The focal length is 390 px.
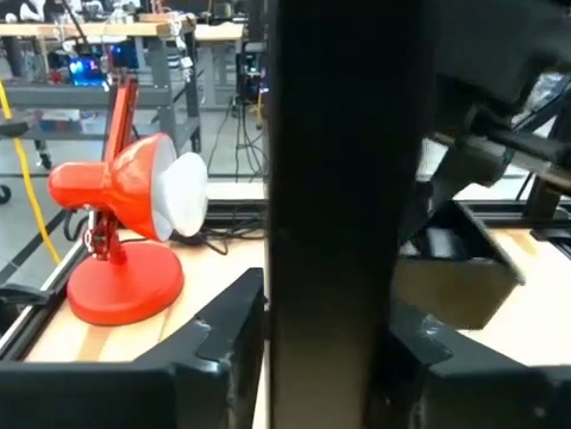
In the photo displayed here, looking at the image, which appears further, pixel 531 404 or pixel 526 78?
pixel 526 78

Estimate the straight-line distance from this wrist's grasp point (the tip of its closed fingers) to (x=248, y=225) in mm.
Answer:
529

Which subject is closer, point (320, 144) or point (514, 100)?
point (320, 144)

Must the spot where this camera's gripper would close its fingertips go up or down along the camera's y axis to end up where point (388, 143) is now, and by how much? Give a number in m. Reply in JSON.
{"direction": "up", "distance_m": 0.031}

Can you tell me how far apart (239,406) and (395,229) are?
0.127ft

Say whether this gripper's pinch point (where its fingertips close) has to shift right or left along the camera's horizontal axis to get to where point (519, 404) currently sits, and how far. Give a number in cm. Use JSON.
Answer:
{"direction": "right", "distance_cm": 2.0}

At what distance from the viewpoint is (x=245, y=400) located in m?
0.069

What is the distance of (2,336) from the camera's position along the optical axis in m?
0.410

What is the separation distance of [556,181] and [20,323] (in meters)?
0.520

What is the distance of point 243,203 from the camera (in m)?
0.669

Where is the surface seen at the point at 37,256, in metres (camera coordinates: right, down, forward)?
(-1.265, 0.215, 1.887)

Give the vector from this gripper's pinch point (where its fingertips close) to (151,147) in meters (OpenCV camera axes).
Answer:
(-0.139, -0.087, 0.269)

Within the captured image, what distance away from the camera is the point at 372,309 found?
0.069 metres

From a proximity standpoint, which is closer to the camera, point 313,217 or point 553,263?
point 313,217

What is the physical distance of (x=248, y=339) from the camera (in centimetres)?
7.0

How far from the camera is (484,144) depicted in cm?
21.6

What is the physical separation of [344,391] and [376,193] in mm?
40

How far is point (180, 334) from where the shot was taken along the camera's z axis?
65 mm

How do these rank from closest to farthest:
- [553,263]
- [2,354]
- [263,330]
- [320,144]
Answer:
1. [320,144]
2. [263,330]
3. [2,354]
4. [553,263]

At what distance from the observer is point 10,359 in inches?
15.14

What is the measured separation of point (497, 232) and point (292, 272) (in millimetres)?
680

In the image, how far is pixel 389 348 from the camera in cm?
6.9

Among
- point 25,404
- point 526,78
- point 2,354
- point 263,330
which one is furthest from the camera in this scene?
point 2,354

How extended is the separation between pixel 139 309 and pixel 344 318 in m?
0.434

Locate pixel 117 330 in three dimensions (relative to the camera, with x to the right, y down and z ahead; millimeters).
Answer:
(-198, 136, 441)

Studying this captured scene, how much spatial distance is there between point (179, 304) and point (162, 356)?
452 mm

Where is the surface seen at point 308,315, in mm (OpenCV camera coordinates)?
(4, 18, 69)
